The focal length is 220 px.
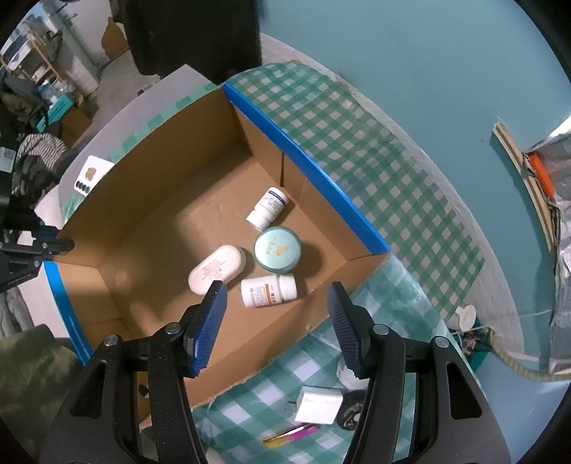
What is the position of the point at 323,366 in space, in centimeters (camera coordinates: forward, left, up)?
(23.5, -6.0, -17.0)

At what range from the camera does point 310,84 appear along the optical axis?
2.388 ft

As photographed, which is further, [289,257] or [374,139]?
[374,139]

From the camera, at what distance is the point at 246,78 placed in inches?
28.65

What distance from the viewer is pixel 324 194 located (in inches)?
7.10

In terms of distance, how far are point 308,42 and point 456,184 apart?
0.77 m

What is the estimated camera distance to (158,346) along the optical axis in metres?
0.06

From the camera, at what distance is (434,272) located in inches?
22.99

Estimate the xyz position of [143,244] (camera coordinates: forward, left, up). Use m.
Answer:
(0.267, 0.185, -0.020)

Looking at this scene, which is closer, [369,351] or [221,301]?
[369,351]

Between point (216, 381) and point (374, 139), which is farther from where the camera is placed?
point (374, 139)

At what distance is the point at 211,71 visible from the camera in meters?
0.84

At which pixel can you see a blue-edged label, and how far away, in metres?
[267,208], 0.247 metres

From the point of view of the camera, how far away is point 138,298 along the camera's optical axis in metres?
0.25

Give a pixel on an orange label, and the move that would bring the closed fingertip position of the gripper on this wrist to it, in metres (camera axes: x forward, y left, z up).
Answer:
(267, 291), offset (0.094, 0.010, -0.027)

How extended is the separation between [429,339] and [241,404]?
11.01 inches

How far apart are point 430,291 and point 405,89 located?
650 millimetres

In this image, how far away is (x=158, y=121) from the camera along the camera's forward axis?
31.2cm

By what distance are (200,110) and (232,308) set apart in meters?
0.23
